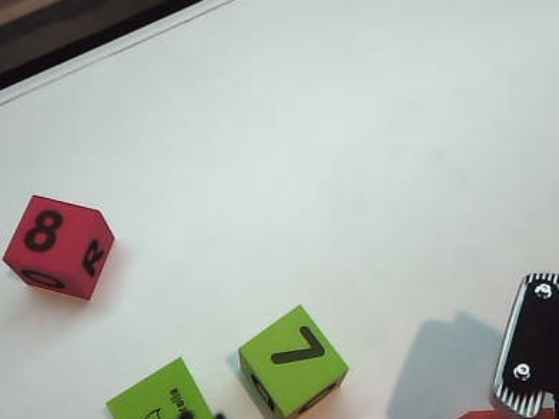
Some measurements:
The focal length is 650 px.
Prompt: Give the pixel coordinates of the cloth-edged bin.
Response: I don't see a cloth-edged bin.

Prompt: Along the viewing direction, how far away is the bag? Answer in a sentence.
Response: I can't find the bag in this picture.

